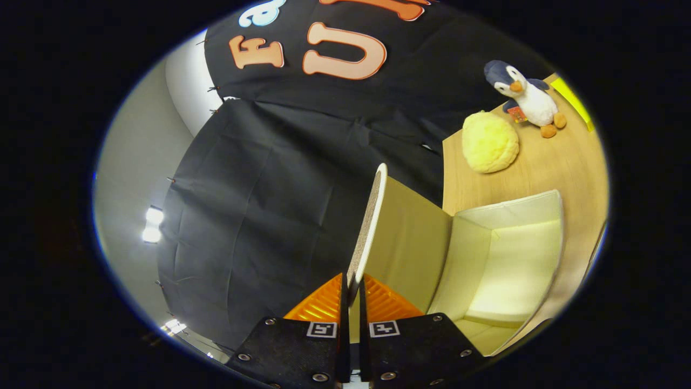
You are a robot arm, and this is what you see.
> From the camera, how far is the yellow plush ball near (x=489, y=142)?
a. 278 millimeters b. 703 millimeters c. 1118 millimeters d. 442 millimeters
a
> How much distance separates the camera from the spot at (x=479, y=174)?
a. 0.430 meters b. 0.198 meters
a
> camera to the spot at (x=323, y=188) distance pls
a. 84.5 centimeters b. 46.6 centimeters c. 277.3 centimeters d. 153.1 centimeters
a
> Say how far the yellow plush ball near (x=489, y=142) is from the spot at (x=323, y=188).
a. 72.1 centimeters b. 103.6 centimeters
a
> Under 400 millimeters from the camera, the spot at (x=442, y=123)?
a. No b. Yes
a
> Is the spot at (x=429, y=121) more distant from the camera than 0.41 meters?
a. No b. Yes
b
